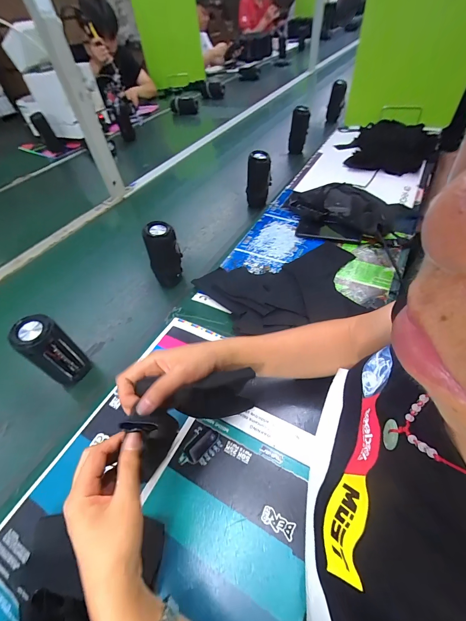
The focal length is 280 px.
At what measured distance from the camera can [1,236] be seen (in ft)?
3.169

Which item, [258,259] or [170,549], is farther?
[258,259]

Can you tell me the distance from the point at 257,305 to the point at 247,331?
0.206ft

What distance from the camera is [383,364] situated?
267mm

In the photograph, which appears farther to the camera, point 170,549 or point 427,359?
point 170,549

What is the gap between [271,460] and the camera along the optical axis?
389mm

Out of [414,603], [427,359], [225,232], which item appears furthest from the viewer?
[225,232]

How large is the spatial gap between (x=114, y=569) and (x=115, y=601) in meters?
0.020

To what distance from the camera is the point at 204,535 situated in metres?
0.346

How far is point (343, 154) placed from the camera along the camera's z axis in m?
0.978

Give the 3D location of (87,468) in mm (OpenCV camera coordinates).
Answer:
(-140, 153, 268)

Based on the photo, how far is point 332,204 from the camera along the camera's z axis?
2.400 feet

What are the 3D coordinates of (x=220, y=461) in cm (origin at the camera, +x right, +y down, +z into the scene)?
(-1.8, 21.7, 39.7)

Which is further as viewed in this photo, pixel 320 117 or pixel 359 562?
pixel 320 117

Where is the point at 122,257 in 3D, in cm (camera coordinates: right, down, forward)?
(-36.0, -17.2, 90.0)

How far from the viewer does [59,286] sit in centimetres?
76.2

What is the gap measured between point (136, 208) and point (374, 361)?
2.835 ft

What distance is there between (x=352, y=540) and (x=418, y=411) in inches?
4.09

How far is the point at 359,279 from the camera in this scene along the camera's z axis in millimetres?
591

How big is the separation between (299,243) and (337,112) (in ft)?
2.632

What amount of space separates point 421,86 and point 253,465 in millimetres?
1218

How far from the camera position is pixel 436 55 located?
0.850m

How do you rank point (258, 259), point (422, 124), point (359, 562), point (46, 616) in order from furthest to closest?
point (422, 124), point (258, 259), point (46, 616), point (359, 562)
